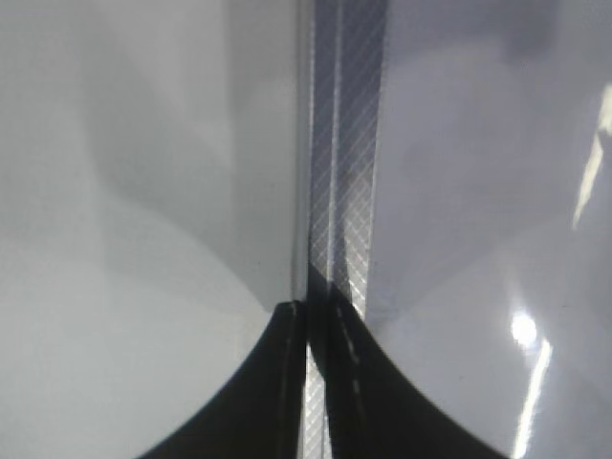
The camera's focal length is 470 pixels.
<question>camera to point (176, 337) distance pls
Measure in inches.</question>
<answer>Looks like 5 inches.</answer>
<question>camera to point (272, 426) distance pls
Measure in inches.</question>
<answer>Looks like 3 inches.</answer>
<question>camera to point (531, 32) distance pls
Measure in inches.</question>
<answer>Looks like 4 inches.</answer>
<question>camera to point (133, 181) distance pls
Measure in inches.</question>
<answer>Looks like 4 inches.</answer>
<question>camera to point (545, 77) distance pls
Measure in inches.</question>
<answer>Looks like 4 inches.</answer>
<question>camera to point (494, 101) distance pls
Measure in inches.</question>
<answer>Looks like 4 inches.</answer>
